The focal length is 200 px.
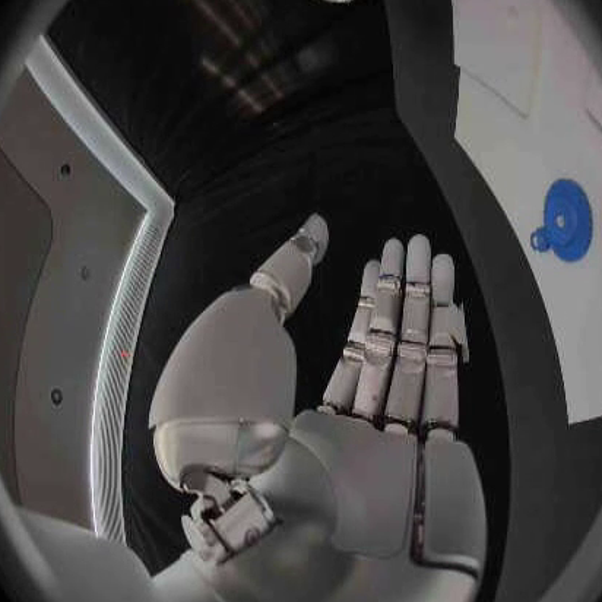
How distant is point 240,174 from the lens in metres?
1.048

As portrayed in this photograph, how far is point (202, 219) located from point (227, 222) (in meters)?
0.255

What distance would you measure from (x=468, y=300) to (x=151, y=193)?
1.873 metres

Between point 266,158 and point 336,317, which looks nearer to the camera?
point 336,317

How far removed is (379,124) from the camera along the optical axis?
731 mm

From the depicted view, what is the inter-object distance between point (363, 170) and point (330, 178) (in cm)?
13.6

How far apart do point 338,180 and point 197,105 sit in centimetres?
87.8

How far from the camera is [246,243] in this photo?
0.894 m

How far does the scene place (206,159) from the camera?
1.149m

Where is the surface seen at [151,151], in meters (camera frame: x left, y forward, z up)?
(1.036, 1.015, 0.812)

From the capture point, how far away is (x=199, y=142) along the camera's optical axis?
1.035 m

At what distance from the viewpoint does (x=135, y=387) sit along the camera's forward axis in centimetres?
114.2

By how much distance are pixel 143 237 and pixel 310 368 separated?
141.8 cm

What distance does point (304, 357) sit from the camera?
0.660 m

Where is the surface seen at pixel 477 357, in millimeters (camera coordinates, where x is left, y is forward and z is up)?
(-468, 403, -122)

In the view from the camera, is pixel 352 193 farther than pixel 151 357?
No

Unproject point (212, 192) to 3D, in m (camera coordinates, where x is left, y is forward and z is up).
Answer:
(0.564, 1.140, 0.549)

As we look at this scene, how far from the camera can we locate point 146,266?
4.061ft

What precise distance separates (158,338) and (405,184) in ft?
4.776

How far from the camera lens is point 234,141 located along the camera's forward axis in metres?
1.058

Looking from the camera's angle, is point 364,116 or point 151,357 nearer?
point 364,116
